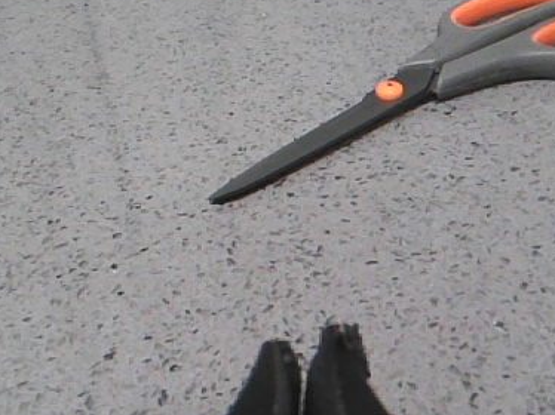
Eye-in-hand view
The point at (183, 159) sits 245 millimeters from the camera.
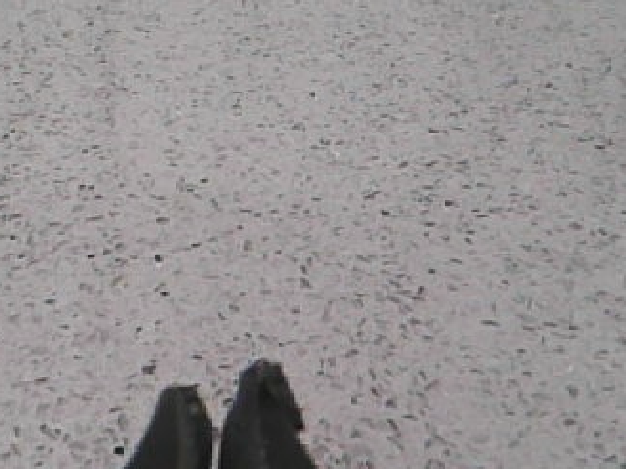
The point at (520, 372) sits 188 millimeters from the camera.
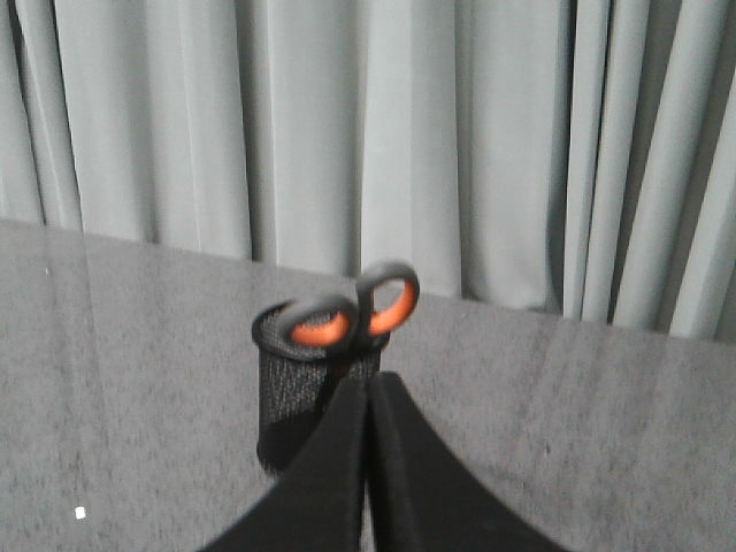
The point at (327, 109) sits 647 millimeters from the camera.
